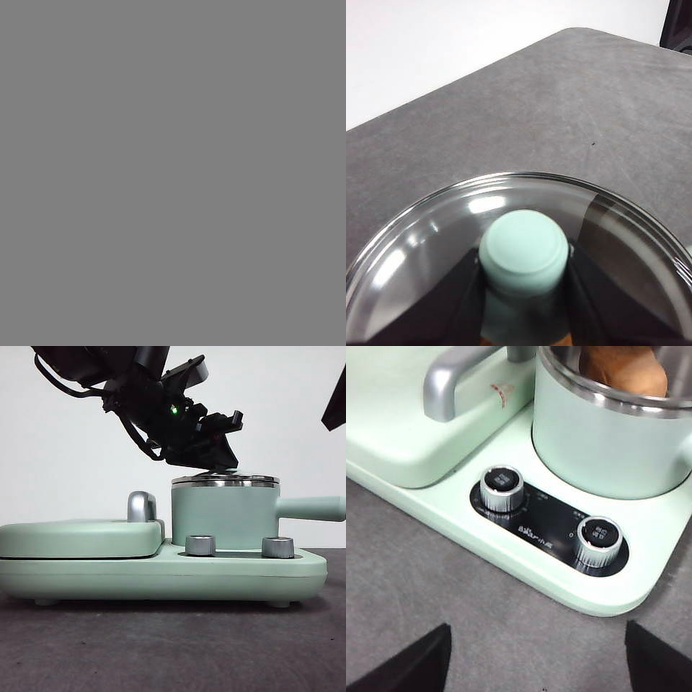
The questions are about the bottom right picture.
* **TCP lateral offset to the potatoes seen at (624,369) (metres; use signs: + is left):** -0.07
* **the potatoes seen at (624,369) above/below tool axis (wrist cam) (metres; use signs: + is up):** 0.09
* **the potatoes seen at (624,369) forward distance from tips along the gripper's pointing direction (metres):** 0.21
